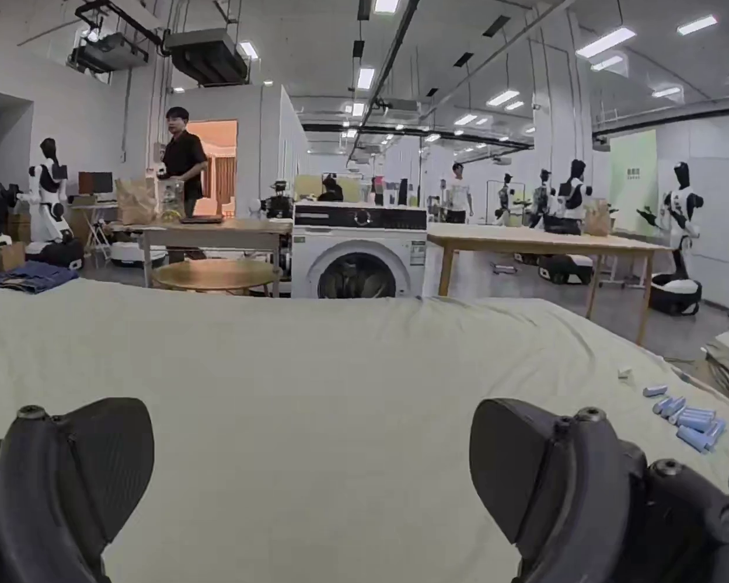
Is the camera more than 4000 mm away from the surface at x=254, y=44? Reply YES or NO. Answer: YES.
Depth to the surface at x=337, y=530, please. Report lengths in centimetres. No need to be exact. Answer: 27 cm.
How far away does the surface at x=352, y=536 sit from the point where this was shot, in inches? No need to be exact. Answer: 11 in.
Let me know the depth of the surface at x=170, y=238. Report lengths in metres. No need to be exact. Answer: 1.43 m.
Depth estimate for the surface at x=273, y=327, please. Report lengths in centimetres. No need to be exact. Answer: 75 cm.
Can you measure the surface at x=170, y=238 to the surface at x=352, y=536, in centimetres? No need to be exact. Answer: 158 cm.
